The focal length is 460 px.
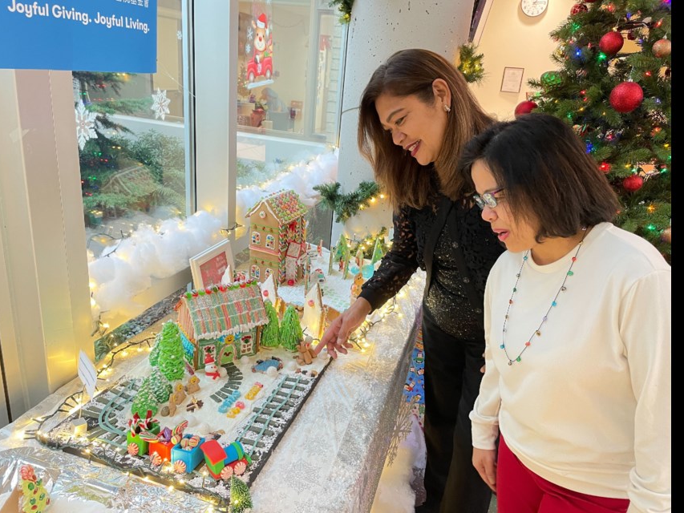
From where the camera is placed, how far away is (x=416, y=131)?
1281 mm

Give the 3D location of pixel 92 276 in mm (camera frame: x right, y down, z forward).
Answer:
(-813, 67, 1467)

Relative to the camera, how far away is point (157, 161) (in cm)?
184

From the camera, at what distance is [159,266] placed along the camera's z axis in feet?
5.61

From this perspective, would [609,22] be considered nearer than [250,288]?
No

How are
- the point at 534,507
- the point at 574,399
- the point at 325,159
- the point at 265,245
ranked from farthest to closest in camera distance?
the point at 325,159 > the point at 265,245 > the point at 534,507 > the point at 574,399

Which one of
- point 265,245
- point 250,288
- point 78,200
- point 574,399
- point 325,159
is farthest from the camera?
point 325,159

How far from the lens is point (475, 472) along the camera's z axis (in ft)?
4.43

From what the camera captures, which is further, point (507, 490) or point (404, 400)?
point (404, 400)

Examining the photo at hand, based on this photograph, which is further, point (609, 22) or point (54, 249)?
point (609, 22)

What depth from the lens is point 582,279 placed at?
864 millimetres

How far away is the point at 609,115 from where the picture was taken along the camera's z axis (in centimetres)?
206

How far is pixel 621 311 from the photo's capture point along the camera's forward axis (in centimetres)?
79

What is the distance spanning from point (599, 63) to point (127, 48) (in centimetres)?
203

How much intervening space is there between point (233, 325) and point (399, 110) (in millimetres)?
814

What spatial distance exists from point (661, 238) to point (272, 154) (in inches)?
86.6

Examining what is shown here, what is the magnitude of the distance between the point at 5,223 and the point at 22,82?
1.11 feet

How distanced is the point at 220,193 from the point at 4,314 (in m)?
1.10

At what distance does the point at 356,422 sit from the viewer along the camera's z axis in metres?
1.28

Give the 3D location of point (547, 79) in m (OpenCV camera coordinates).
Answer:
(1.00, -0.86, 2.25)

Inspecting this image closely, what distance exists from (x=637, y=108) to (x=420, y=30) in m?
1.23

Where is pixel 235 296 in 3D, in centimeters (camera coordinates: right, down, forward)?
(-35, 13, 149)

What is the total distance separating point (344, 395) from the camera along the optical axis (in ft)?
4.56
